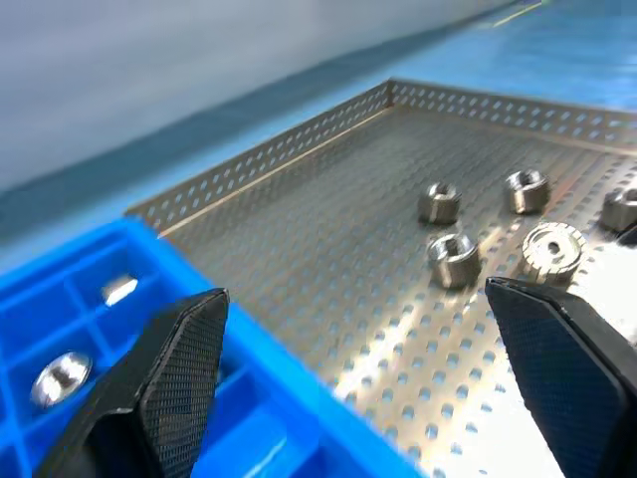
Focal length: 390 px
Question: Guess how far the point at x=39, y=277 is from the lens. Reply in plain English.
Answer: Along the camera's viewing axis, the point at x=39, y=277 is 268 mm out.

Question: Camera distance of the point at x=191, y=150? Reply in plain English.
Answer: The point at x=191, y=150 lies at roughly 528 mm from the camera.

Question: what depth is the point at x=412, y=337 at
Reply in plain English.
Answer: In this image, the depth of the point at x=412, y=337 is roughly 258 mm.

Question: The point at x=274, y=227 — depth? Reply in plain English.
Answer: The point at x=274, y=227 appears at a camera distance of 375 mm.

